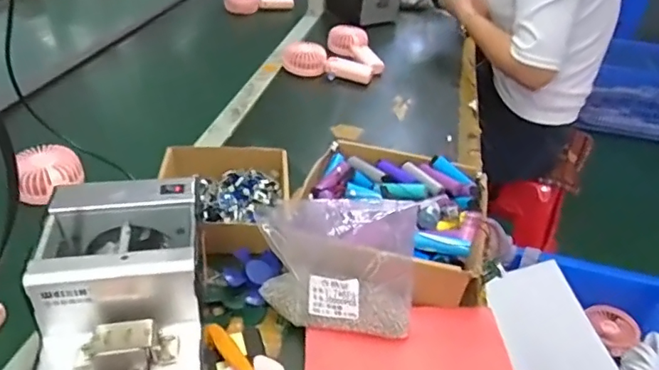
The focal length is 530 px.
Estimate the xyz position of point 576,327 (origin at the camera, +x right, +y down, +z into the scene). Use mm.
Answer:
(351, 203, 751)

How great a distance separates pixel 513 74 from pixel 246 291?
2.312 feet

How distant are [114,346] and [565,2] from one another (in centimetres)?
91.6

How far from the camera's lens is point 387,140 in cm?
99.6

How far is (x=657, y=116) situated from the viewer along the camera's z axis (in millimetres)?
2043

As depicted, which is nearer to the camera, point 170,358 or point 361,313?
point 170,358

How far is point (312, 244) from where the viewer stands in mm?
553

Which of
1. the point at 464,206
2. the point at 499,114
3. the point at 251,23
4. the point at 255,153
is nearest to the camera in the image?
the point at 464,206

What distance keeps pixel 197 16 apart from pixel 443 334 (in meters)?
1.279

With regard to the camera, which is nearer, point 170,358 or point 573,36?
point 170,358

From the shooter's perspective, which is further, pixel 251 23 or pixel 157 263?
pixel 251 23

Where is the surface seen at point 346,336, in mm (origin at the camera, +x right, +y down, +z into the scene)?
(16, 146, 511)

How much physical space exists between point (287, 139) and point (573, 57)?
1.899 feet

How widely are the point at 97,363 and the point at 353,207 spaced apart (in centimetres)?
24.8

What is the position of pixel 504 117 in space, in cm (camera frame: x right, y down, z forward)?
(37.7, -14.6, 114.0)

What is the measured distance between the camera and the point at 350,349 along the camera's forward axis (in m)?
0.504

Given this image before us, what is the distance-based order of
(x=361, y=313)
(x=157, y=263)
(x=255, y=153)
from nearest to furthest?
1. (x=157, y=263)
2. (x=361, y=313)
3. (x=255, y=153)

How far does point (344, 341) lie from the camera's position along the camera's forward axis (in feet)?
1.663

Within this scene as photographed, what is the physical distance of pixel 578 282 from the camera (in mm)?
911

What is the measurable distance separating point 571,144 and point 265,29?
0.807m

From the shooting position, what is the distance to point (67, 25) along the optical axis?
1434 mm

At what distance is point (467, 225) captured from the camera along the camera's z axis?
59.9 centimetres

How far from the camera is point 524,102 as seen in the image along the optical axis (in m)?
1.049
